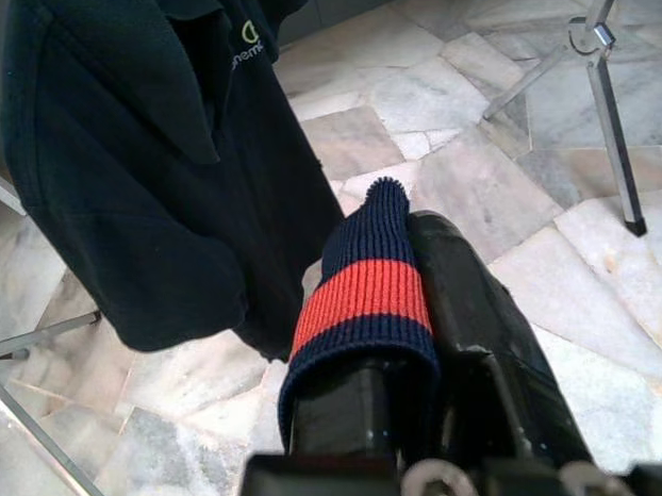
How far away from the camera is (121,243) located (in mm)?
301

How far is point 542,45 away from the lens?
1.168 meters

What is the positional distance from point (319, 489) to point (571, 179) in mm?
1031

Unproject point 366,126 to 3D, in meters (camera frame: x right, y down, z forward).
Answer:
(0.096, -0.330, 1.154)

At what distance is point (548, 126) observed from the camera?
1.013 meters

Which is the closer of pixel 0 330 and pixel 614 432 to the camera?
pixel 614 432

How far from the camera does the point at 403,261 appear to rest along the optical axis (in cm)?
6.5

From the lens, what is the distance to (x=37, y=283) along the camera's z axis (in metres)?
1.122

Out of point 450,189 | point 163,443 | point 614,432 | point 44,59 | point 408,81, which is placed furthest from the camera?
point 408,81

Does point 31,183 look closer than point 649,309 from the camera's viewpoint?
Yes

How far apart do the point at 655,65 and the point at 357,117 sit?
740 millimetres

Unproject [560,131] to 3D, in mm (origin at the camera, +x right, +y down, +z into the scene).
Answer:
(538, -273, 995)

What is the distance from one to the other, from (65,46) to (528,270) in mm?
819

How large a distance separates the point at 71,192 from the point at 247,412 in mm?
653

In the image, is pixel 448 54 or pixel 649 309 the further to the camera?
pixel 448 54

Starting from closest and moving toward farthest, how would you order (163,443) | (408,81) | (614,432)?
(614,432), (163,443), (408,81)

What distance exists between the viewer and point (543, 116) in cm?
103.2

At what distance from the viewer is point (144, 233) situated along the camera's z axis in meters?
0.308

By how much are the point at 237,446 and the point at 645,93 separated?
46.75 inches

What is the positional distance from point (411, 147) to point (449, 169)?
0.124 meters

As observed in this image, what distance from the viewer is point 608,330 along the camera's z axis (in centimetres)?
74.9

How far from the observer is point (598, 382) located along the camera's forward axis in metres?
0.711

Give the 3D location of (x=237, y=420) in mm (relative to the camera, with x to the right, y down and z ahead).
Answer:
(-176, 328, 815)
